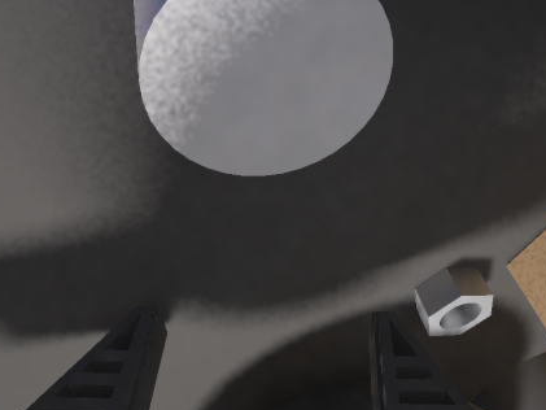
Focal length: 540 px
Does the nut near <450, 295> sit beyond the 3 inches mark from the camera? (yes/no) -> yes
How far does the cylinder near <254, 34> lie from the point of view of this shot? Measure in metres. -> The cylinder near <254, 34> sits about 0.063 metres away.
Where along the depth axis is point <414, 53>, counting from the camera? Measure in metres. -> Looks like 0.097 metres.
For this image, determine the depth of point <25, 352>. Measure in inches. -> Point <25, 352> sits about 5.4 inches away.
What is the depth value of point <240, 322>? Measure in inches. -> It's 5.8 inches away.
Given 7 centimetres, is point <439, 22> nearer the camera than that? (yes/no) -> no
